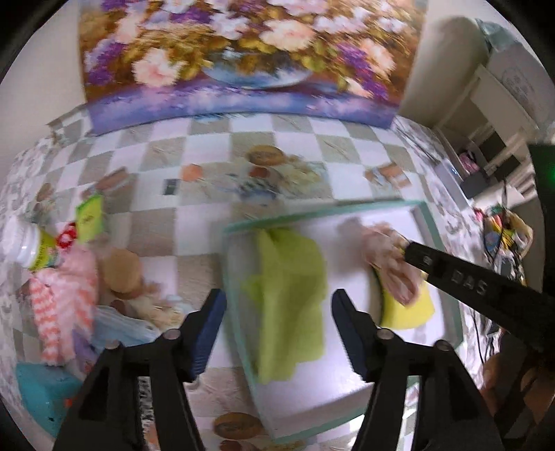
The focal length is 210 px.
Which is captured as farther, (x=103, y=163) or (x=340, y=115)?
(x=340, y=115)

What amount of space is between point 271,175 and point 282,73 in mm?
177

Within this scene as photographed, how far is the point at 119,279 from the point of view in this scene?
18.6 cm

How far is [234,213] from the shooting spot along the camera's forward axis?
0.807 feet

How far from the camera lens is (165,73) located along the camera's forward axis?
220 mm

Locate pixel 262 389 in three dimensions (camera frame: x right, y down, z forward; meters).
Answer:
(-0.015, 0.156, 0.179)

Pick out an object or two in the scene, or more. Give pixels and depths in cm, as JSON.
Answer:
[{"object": "tray", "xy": [448, 318], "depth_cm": 23.1}, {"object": "green cloth", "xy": [288, 295], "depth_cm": 19.8}]

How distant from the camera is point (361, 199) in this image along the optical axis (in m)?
0.281

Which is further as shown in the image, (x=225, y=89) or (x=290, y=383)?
(x=225, y=89)

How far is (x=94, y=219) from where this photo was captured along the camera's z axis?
19.2 cm

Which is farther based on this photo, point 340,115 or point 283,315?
point 340,115

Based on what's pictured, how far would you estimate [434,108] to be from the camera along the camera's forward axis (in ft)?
1.286

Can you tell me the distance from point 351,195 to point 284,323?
0.192m

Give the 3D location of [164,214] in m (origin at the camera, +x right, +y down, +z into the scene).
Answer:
(-0.136, -0.028, 0.232)

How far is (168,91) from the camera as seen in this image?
247 mm

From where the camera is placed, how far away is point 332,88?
28.9 centimetres

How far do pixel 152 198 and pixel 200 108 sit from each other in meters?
0.173

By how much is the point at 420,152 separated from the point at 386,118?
110 mm
